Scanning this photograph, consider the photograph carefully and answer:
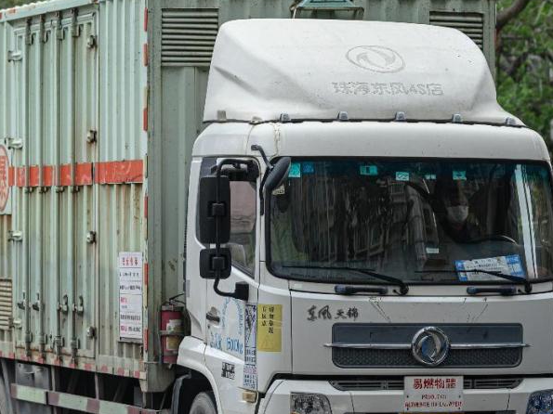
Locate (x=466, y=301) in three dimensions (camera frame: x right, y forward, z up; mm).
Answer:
(1199, 12125, -596)

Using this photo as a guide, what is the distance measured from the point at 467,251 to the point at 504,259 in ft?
0.84

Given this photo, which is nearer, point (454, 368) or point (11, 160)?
point (454, 368)

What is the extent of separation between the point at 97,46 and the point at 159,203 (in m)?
1.70

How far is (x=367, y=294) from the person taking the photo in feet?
39.4

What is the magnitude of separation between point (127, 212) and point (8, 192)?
270 centimetres

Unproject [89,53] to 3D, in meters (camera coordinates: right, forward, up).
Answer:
(-1.42, 14.63, 1.17)

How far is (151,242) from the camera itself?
1338cm

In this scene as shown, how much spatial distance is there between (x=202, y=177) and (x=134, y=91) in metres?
1.60

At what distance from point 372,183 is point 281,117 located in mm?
734

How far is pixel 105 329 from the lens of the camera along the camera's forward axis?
46.7 ft

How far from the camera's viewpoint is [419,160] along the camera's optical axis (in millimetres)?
12393

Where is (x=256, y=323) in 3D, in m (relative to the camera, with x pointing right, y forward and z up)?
(-0.12, 12.01, -0.73)

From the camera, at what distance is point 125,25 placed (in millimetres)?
13918

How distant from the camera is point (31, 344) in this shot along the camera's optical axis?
15700mm

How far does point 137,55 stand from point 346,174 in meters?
2.20

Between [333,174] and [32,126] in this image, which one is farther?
[32,126]

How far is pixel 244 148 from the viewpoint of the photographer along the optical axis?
40.8ft

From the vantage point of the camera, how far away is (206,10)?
44.4 ft

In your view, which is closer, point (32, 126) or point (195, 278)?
point (195, 278)

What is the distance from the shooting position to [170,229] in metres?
13.4
